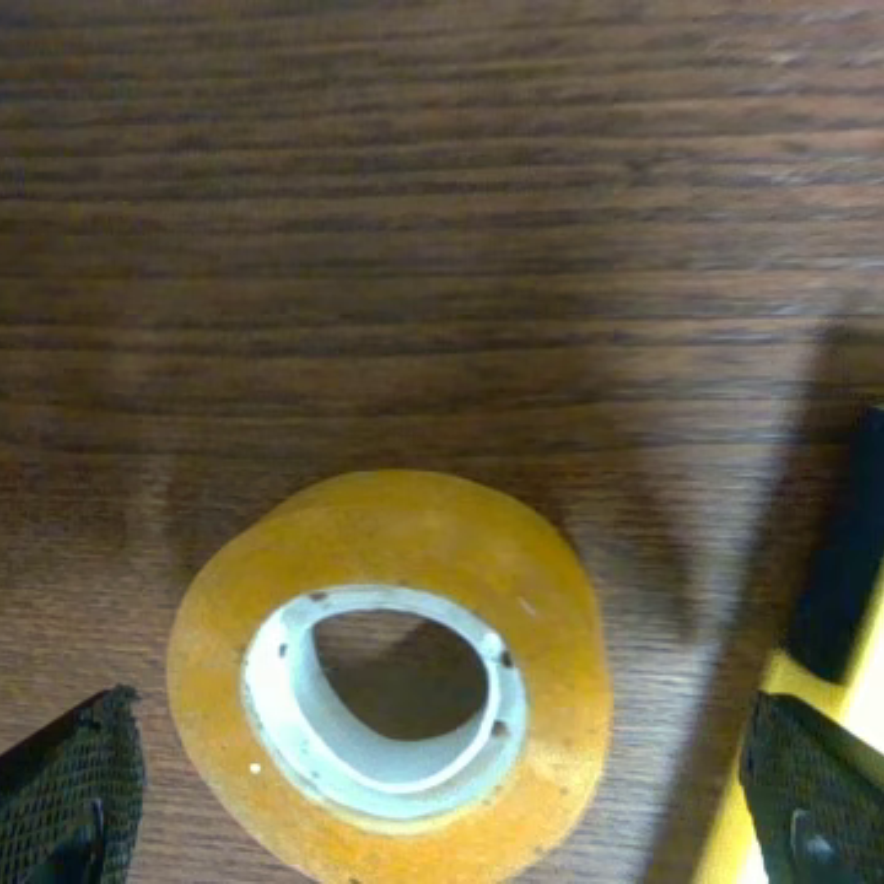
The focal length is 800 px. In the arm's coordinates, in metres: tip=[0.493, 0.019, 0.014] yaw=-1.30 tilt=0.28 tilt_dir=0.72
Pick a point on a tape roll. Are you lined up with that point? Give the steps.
Tape roll: at (386, 531)
Where the gripper would land: (467, 652)
Gap right in the picture ≈ -0.008 m
Gap up in the picture ≈ 0.023 m
Picture right, in the arm's axes = (cos(yaw), sin(yaw)) = (cos(-1.30), sin(-1.30)) = (0.267, -0.964)
Picture up, in the arm's axes = (-sin(yaw), cos(yaw)) = (0.964, 0.267)
Move = gap right * picture right + gap up * picture up = -0.008 * (0.267, -0.964) + 0.023 * (0.964, 0.267) = (0.020, 0.014) m
New position = tip + move = (0.493, 0.019) + (0.020, 0.014) = (0.513, 0.033) m
Length of the move = sqrt(0.020^2 + 0.014^2) = 0.024 m
Lined up (within 0.02 m)? 0.024 >= 0.02, so no
